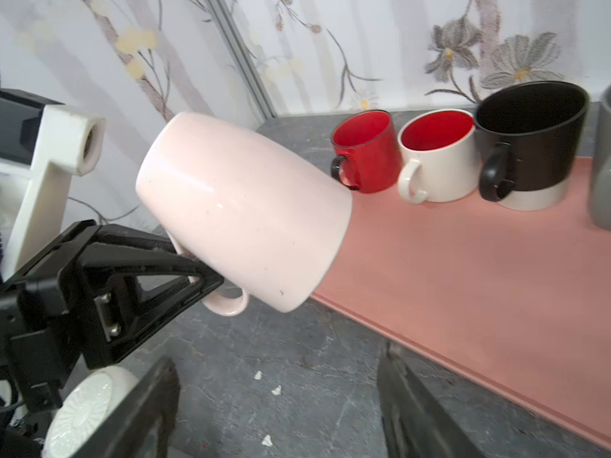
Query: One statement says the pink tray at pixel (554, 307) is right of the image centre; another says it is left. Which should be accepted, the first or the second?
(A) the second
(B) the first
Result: B
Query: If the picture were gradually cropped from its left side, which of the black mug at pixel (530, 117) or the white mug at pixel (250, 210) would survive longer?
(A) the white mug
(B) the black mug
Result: B
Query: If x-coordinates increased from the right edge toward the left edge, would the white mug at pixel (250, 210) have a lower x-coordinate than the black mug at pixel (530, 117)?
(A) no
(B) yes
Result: A
